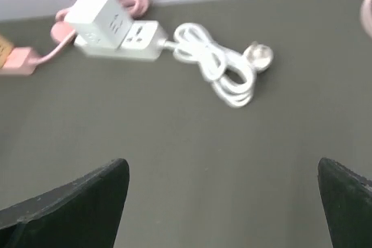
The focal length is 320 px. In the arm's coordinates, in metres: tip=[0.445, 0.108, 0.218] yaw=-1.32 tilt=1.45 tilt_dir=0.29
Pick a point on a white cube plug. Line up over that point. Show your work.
White cube plug: at (97, 16)
Spot straight below the gripper: (286, 247)
Gap right in the image: about -0.219 m
Gap up in the image: about 0.295 m
Image right, in the arm's axes = (cos(yaw), sin(yaw)) = (cos(-1.32), sin(-1.32)) = (0.248, -0.969)
Image up, in the arm's axes = (-sin(yaw), cos(yaw)) = (0.969, 0.248)
Move = gap right * image right + gap up * image up = -0.219 * (0.248, -0.969) + 0.295 * (0.969, 0.248) = (0.232, 0.285) m
New position = tip + move = (0.445, 0.108) + (0.232, 0.285) = (0.677, 0.393) m
Length of the move = sqrt(0.232^2 + 0.285^2) = 0.367 m
Lined up already (within 0.02 m)? 0.367 >= 0.02, so no
